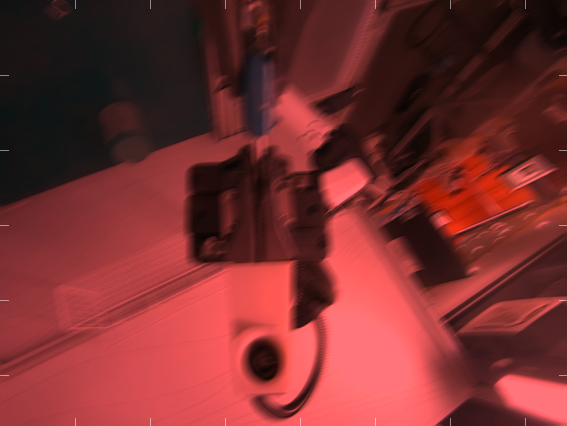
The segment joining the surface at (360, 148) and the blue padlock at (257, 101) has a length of 424 mm.
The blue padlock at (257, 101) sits 84 mm from the camera.
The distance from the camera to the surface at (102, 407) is 482 mm.
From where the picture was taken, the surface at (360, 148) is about 473 mm away.
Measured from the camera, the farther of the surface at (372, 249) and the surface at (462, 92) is the surface at (462, 92).
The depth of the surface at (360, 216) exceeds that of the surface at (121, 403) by 284 mm.
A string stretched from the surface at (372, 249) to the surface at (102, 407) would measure 783 mm.
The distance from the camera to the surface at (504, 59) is 2020 mm.
